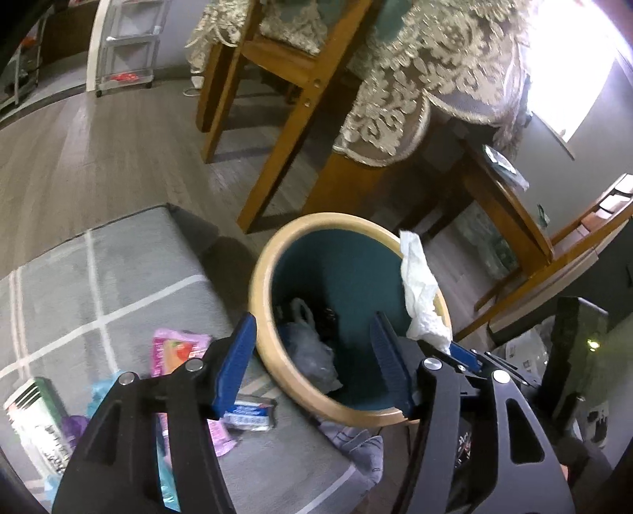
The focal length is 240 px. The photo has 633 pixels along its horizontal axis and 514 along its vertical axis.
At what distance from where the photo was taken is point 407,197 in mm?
1068

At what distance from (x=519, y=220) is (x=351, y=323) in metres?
0.455

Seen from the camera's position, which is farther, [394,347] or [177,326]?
[177,326]

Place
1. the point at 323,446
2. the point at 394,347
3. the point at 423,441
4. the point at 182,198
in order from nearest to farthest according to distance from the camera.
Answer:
the point at 423,441, the point at 394,347, the point at 323,446, the point at 182,198

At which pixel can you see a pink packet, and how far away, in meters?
(178, 348), 0.160 meters

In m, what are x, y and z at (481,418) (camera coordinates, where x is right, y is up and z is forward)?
(0.058, -0.055, 0.055)

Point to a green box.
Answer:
(36, 419)

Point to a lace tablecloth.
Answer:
(435,59)

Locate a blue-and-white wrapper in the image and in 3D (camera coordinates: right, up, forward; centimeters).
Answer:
(253,413), at (-4.9, -12.6, 16.5)

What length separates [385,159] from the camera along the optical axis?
0.309 m

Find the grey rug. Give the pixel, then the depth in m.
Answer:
(119, 277), 0.183 m

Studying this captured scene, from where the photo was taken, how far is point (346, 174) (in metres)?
0.371

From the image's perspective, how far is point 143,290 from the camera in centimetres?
18.9

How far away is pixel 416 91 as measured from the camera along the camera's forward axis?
23.3 cm

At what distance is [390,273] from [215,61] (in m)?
0.805

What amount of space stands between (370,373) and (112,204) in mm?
697

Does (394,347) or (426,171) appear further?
(426,171)

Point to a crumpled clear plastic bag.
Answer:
(311, 350)

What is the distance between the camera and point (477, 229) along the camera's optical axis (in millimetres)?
1071

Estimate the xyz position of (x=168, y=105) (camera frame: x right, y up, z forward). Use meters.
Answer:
(-0.655, 0.693, 0.788)

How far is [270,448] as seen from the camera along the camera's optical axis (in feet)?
0.519

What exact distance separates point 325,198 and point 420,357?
37.1cm

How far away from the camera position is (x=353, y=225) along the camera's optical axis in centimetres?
32.2
